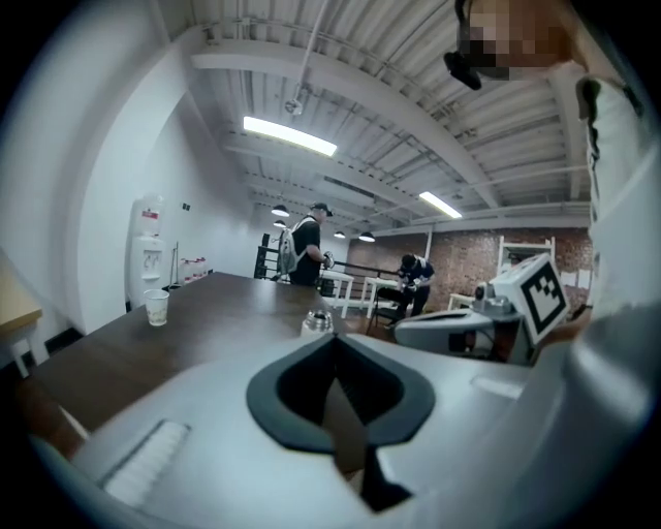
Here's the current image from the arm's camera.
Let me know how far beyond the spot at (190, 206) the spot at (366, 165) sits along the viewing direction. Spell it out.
eighty-three centimetres
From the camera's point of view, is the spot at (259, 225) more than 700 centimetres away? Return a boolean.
false
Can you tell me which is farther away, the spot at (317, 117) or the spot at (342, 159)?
the spot at (342, 159)
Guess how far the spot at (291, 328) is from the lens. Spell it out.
fifty-three centimetres
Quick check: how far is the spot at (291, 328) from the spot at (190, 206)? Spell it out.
two hundred fifty-eight centimetres
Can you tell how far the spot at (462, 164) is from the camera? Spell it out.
one hundred fifty-three centimetres
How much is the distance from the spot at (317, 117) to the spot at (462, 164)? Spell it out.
two hundred two centimetres
